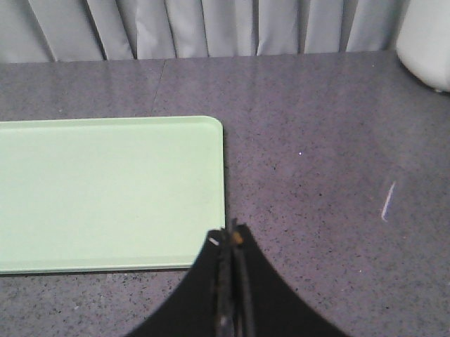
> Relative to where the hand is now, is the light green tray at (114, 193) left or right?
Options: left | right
left
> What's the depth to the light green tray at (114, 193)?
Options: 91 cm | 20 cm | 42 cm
42 cm
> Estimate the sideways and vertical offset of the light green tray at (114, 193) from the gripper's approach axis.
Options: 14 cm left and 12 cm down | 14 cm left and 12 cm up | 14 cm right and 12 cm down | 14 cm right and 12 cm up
14 cm left and 12 cm down
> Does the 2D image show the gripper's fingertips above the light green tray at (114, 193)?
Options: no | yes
no
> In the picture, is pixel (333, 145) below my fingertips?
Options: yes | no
no
